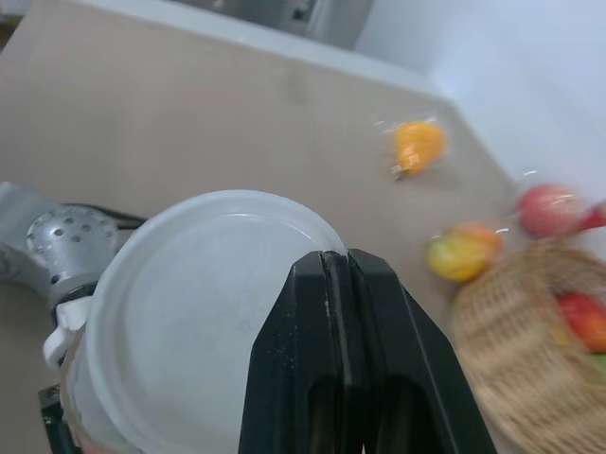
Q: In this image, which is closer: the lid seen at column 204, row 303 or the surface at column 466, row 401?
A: surface at column 466, row 401
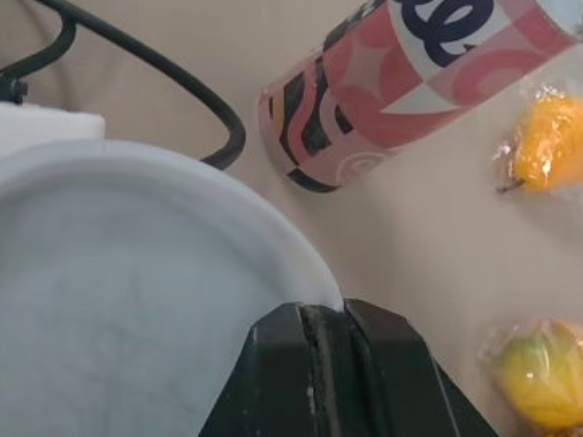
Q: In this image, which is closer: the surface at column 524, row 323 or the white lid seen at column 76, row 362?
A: white lid seen at column 76, row 362
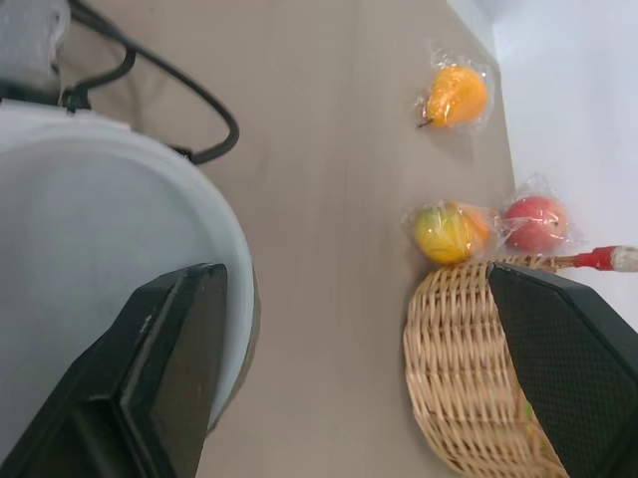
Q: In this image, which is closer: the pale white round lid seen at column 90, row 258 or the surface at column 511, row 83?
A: pale white round lid seen at column 90, row 258
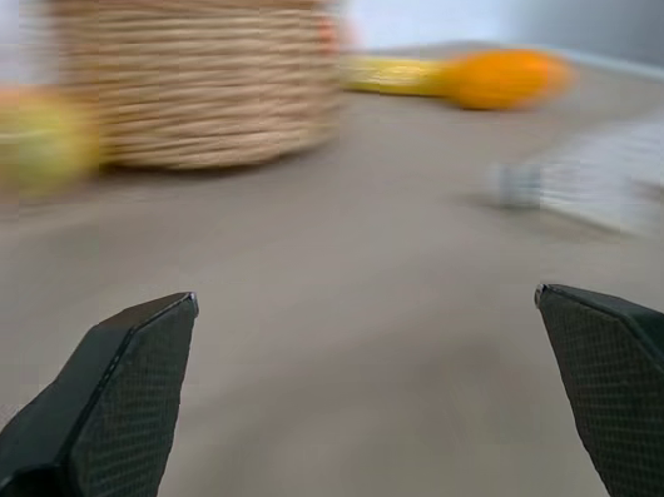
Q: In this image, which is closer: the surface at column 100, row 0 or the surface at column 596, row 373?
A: surface at column 596, row 373
